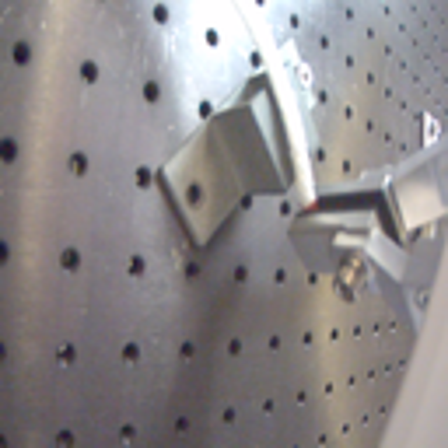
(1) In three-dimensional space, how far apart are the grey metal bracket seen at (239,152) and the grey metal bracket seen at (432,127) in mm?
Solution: 224
